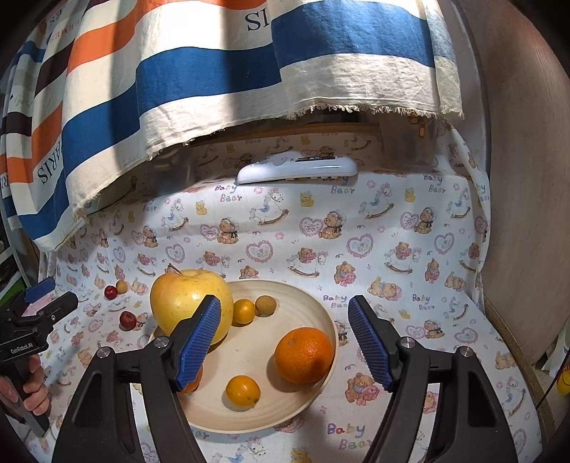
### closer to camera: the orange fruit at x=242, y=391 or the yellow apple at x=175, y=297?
The orange fruit

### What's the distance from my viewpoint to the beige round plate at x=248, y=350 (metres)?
0.202 meters

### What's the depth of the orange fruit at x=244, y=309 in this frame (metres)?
0.229 meters

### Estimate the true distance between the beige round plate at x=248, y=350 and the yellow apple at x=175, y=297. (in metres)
0.091 meters

